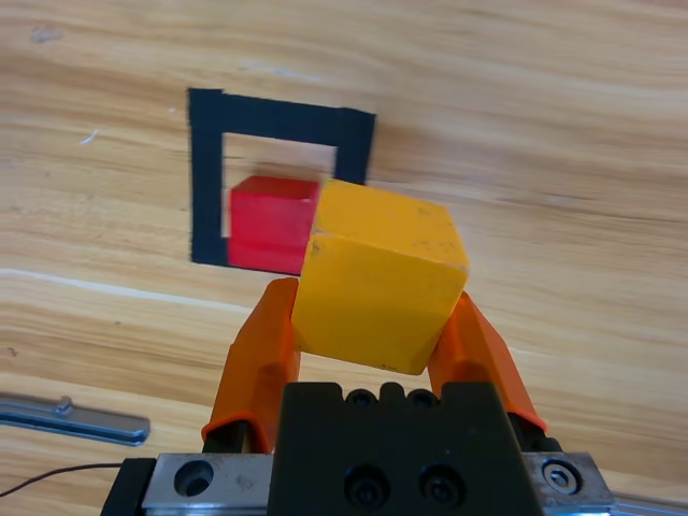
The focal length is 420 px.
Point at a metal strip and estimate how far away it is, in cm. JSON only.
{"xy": [70, 418], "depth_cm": 31.7}
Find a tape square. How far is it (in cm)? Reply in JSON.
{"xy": [208, 184], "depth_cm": 24.5}
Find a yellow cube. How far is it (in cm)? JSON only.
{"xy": [380, 282], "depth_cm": 11.3}
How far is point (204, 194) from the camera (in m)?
0.248
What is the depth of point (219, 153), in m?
0.237
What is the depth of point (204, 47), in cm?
21.5
